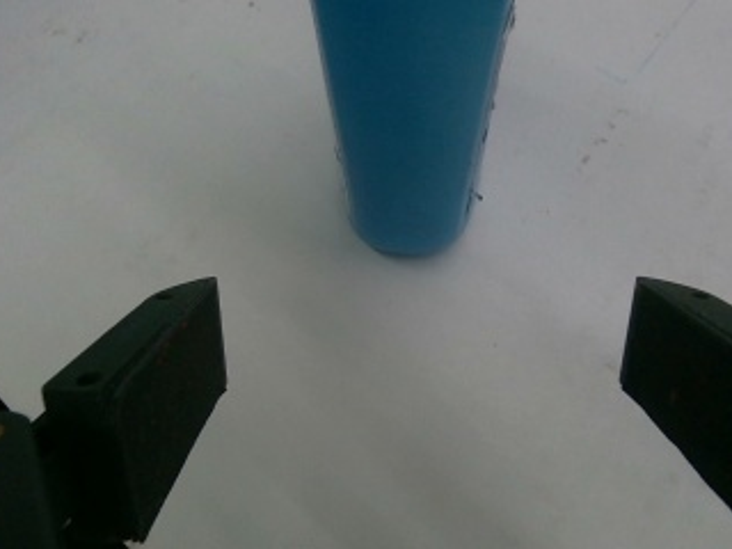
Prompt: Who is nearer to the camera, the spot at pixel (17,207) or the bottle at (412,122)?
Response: bottle at (412,122)

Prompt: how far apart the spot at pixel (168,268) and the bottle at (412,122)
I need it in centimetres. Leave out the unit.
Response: 11.6

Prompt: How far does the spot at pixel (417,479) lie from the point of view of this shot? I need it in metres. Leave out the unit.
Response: 0.152

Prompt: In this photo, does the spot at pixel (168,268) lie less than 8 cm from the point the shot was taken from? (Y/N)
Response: N

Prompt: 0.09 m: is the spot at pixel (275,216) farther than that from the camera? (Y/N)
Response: Y

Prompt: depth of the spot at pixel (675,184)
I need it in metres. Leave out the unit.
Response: 0.186

